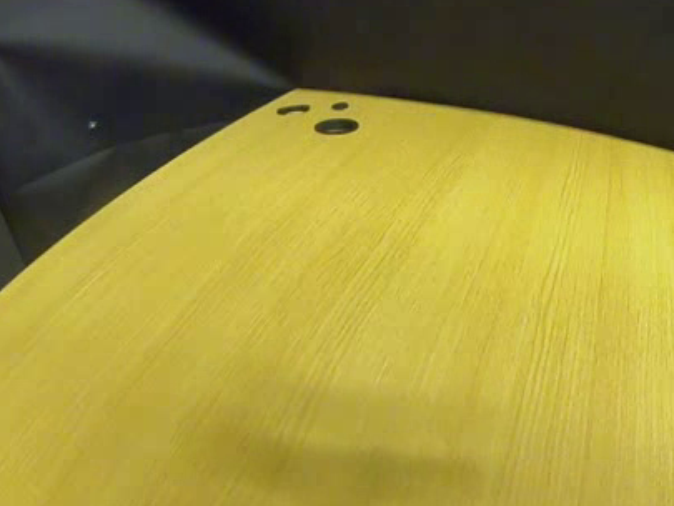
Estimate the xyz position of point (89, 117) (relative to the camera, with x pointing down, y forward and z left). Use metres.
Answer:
(-0.227, 0.694, 0.369)

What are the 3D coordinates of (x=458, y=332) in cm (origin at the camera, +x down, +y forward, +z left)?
(5.7, 32.7, -7.6)

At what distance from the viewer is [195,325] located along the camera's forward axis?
1.123 ft

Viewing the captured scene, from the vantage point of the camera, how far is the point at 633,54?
0.50 meters

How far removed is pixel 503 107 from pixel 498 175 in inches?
6.67

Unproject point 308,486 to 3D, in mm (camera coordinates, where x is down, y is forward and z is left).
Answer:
(125, 235, 19)

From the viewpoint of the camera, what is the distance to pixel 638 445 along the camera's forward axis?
237mm

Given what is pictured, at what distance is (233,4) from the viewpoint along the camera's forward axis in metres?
0.63

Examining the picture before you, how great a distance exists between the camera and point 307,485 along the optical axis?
0.24 metres

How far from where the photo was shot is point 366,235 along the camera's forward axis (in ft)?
1.41

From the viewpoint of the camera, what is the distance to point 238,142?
622 millimetres

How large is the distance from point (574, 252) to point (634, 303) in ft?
0.25

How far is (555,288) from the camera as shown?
363 mm

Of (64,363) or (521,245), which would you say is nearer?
(64,363)

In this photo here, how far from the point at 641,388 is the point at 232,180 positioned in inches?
16.72

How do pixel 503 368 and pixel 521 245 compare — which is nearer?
pixel 503 368

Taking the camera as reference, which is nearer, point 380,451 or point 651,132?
point 380,451

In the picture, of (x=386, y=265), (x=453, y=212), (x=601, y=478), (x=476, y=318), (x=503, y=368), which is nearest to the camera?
(x=601, y=478)

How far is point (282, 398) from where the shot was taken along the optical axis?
0.29m

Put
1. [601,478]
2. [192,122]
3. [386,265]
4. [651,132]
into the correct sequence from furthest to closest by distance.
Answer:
[192,122]
[651,132]
[386,265]
[601,478]

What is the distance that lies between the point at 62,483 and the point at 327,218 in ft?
1.01

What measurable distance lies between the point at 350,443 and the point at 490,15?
0.53m

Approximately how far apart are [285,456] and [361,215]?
0.26m
